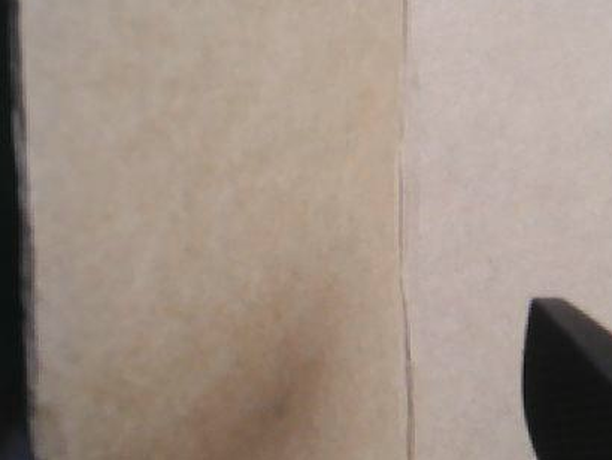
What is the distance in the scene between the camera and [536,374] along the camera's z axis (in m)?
0.114

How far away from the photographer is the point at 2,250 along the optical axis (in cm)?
10.8

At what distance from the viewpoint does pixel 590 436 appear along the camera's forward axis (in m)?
0.097

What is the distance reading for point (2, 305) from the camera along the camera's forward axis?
109 millimetres

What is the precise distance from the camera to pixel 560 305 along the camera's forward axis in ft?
0.376

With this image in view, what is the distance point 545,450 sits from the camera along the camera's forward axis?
0.373ft

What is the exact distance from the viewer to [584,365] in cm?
9.7
